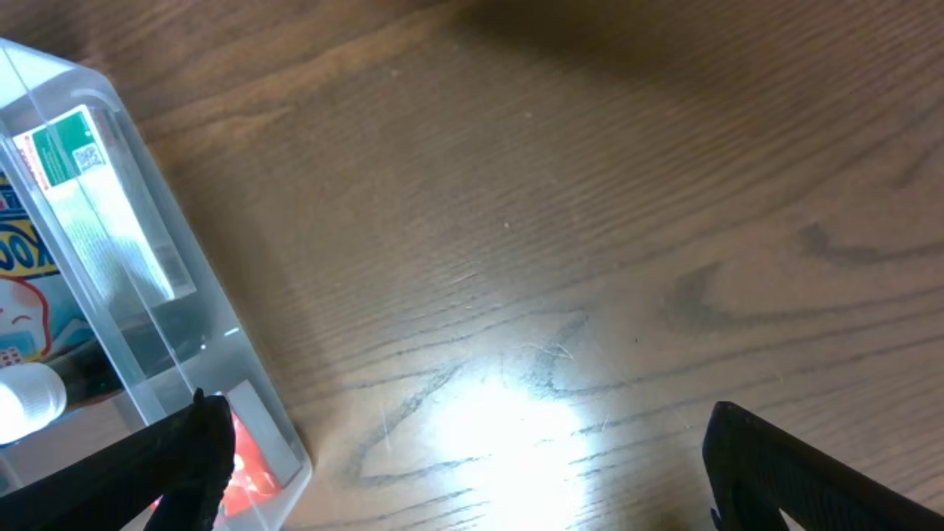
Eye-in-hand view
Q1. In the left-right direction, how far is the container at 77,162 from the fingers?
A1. Maybe 222 mm to the left.

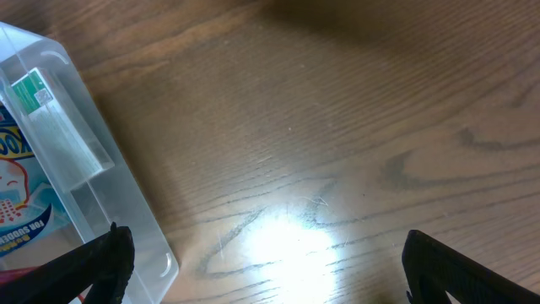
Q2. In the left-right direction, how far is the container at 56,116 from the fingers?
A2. Maybe 211 mm to the left.

